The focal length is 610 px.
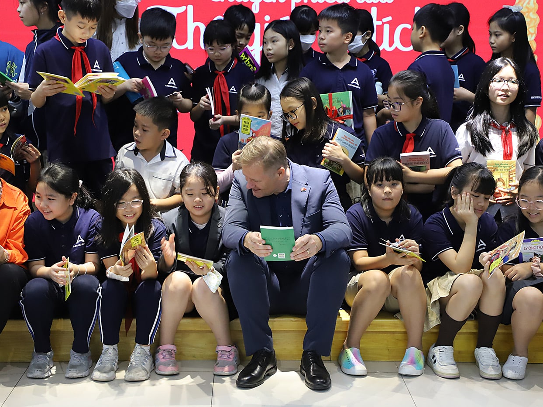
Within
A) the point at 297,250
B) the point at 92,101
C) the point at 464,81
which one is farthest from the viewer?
the point at 464,81

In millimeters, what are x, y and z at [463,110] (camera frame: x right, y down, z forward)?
(1395, -675, 4387)

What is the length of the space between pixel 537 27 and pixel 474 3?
2.02 feet

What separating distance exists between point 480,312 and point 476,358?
24cm

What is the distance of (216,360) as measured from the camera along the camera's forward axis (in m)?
3.26

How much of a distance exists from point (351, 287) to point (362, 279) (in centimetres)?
13

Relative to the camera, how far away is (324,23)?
13.4 feet

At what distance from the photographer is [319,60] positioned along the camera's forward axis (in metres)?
4.18

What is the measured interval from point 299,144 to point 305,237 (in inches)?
44.1

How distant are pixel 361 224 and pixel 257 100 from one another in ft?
3.47

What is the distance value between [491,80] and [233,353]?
7.41 feet

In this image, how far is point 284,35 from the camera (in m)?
4.18

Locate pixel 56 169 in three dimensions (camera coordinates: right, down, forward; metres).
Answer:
(-1.10, -0.18, 3.13)

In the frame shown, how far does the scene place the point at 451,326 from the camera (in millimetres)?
3137

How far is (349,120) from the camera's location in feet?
12.8

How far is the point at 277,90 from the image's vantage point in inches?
166

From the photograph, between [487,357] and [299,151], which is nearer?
[487,357]

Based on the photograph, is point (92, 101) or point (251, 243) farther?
point (92, 101)

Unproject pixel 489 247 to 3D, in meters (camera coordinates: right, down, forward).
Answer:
(1.19, 0.24, 3.29)

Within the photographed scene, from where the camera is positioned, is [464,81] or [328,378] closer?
[328,378]

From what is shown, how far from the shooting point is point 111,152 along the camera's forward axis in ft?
12.5

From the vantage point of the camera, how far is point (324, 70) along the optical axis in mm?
4117

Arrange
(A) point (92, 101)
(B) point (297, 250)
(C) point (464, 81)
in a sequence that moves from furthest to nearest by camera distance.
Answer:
(C) point (464, 81) → (A) point (92, 101) → (B) point (297, 250)
